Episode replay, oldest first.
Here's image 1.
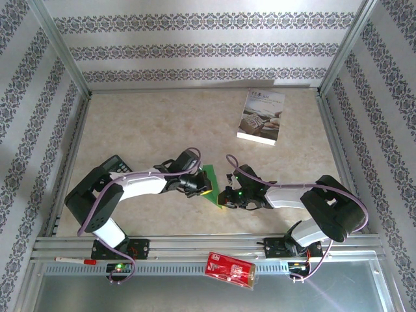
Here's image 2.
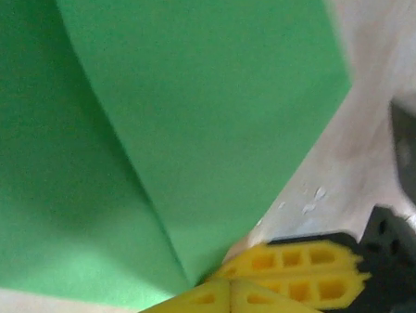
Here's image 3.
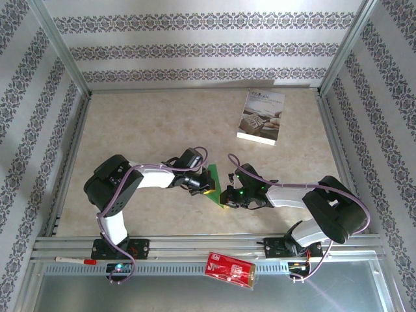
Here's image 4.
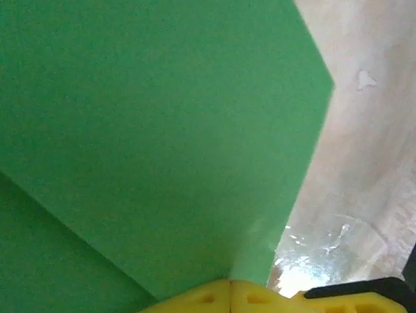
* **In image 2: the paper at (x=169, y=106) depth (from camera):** 4.2 inches
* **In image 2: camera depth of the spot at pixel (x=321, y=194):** 7.4 inches
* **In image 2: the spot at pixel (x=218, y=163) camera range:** 5.0 inches
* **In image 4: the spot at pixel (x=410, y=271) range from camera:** 6.1 inches
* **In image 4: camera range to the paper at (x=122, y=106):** 2.4 inches
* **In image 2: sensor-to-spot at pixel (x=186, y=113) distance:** 4.3 inches
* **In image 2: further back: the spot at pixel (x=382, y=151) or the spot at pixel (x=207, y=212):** the spot at pixel (x=382, y=151)
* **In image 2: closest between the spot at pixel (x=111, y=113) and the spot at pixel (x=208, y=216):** the spot at pixel (x=111, y=113)
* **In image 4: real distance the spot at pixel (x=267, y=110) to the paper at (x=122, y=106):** 1.5 inches
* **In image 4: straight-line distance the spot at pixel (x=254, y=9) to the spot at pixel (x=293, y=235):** 3.2 inches
